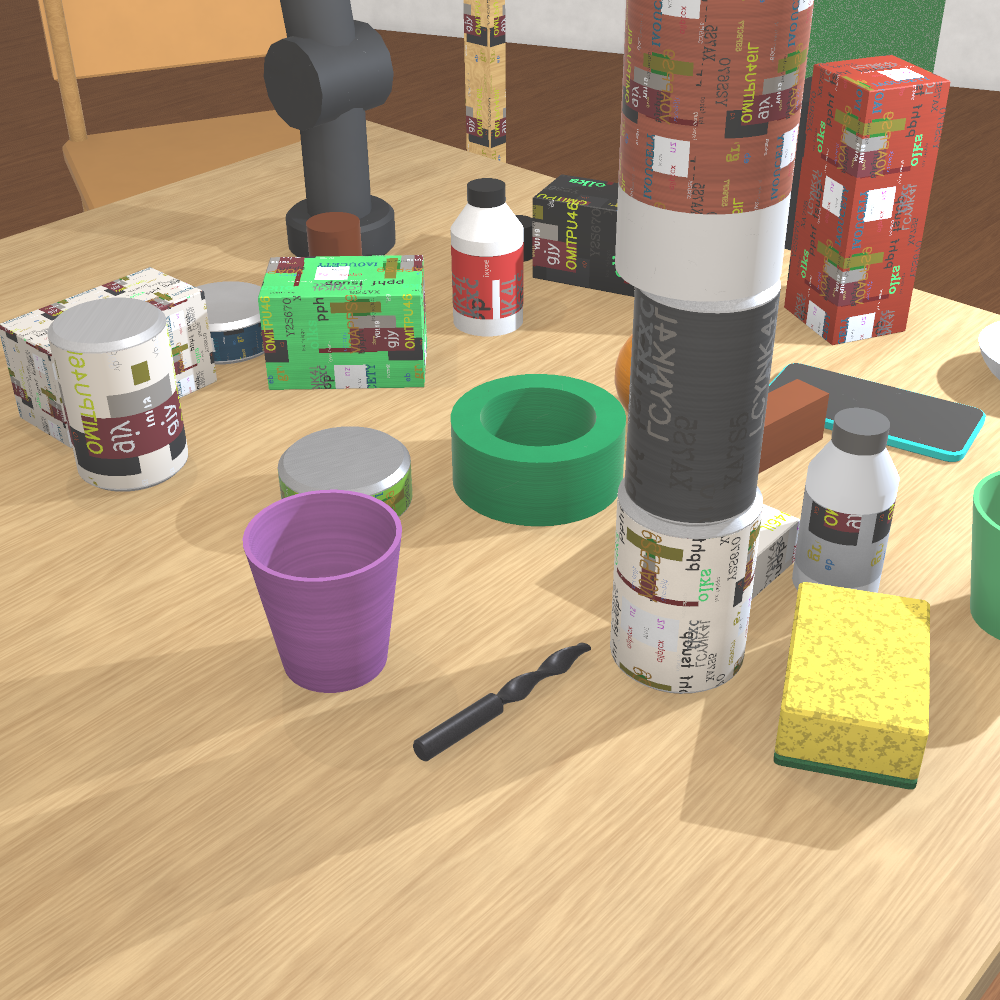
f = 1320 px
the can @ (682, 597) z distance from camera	0.67 meters
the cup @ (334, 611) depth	0.67 meters
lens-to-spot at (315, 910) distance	0.59 meters
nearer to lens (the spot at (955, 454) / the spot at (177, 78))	the spot at (955, 454)
